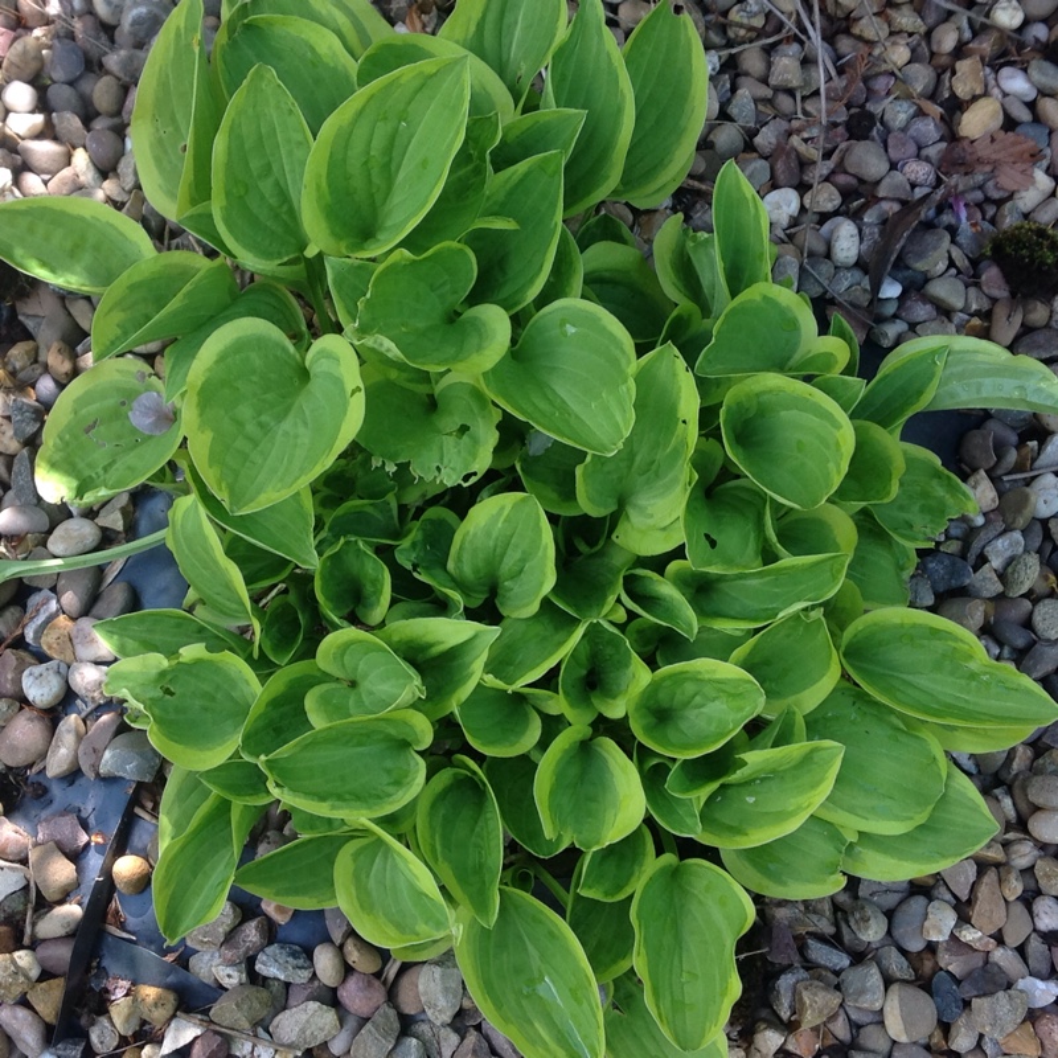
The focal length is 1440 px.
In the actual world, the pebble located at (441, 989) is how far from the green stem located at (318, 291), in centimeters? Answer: 26.1
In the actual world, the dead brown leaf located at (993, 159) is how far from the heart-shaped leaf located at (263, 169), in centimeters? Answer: 33.4
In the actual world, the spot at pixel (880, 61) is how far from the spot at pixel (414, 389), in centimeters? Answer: 28.8
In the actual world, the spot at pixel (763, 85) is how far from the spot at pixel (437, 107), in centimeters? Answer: 24.3
